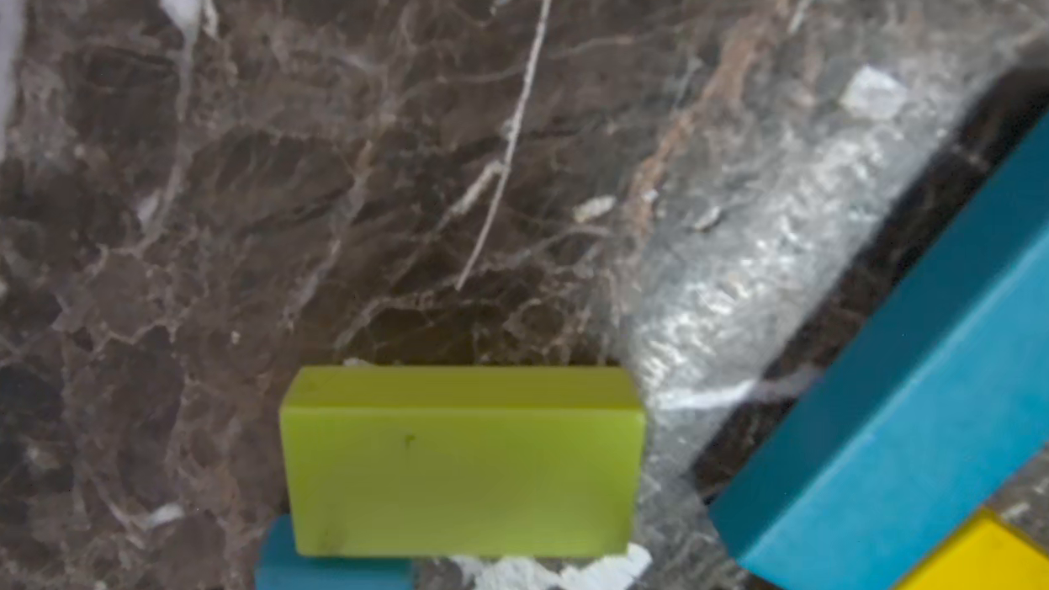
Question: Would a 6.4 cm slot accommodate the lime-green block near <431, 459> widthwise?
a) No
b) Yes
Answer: b

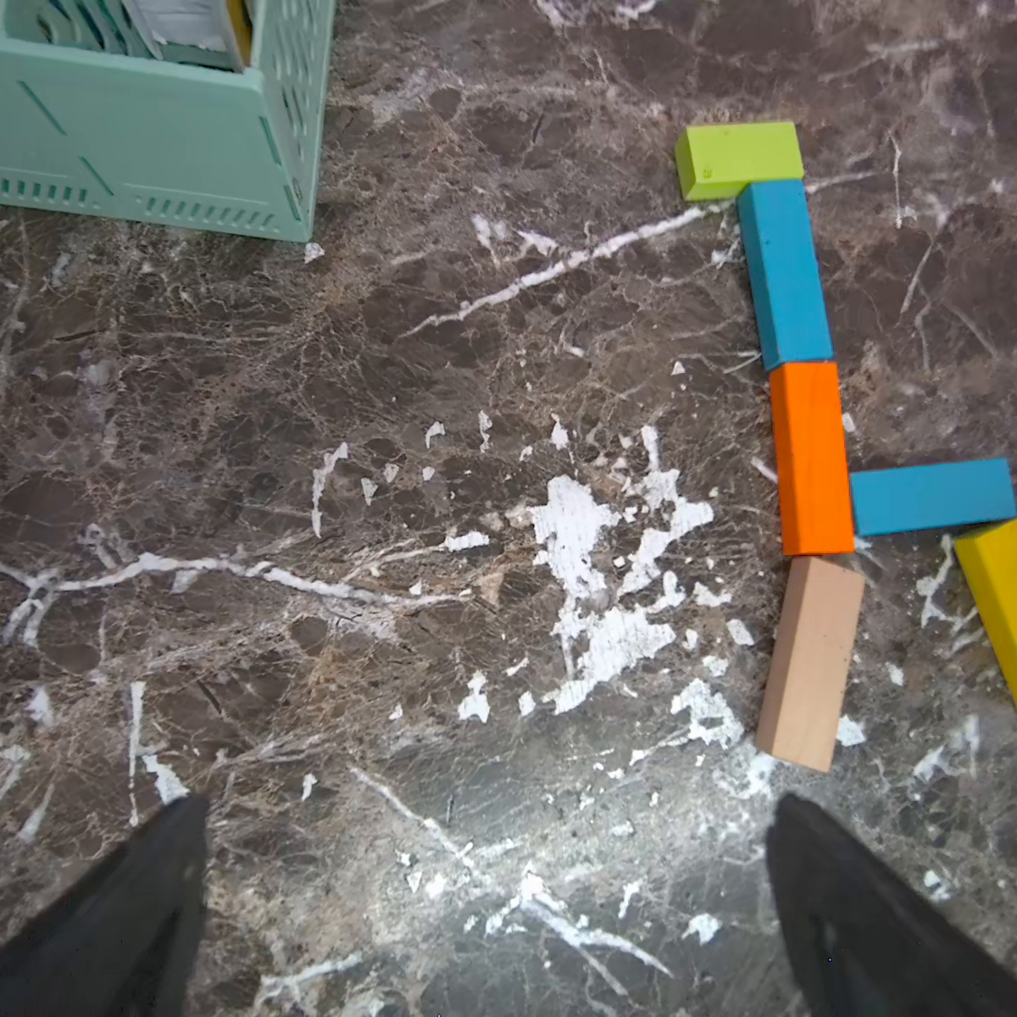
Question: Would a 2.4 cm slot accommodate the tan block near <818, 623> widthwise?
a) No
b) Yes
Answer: a

